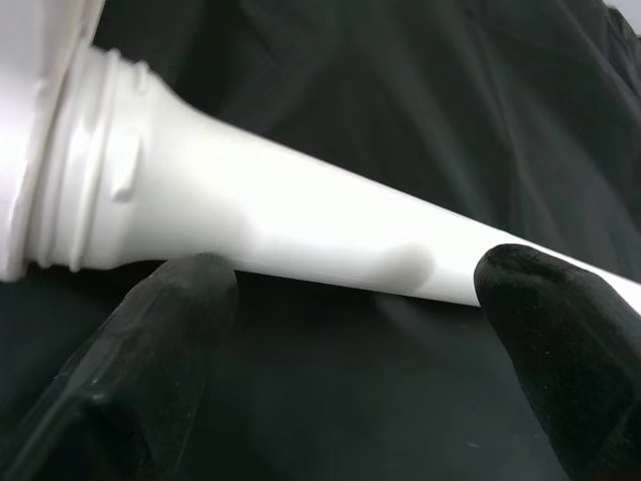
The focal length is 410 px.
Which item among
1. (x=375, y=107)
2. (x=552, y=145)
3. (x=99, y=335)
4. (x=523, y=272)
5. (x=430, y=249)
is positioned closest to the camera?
(x=99, y=335)

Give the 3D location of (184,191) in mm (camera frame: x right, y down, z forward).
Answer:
(-30, -11, 88)

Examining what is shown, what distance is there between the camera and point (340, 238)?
11.3 cm

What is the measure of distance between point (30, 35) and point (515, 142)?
0.749ft

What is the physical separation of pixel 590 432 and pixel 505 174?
170mm

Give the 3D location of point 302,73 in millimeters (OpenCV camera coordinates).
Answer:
(-8, -63, 153)

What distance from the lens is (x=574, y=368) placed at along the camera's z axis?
6.6cm

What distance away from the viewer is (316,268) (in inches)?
4.50

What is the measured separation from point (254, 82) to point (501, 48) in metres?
0.210

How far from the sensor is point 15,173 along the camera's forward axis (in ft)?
0.216

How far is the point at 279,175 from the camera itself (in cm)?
10.4

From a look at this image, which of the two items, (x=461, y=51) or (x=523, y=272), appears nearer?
(x=523, y=272)

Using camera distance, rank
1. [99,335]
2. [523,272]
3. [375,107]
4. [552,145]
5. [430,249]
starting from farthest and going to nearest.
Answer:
1. [552,145]
2. [375,107]
3. [430,249]
4. [523,272]
5. [99,335]

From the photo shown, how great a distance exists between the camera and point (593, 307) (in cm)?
6.6

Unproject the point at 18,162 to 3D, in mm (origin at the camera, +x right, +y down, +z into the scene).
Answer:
(-50, -13, 66)

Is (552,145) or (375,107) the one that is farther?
(552,145)

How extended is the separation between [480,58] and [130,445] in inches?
10.32

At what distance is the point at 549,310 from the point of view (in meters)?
0.073

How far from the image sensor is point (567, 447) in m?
0.067

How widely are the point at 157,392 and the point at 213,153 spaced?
53mm

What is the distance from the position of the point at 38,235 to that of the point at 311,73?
4.50 inches

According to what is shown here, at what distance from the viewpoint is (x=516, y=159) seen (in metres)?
0.224
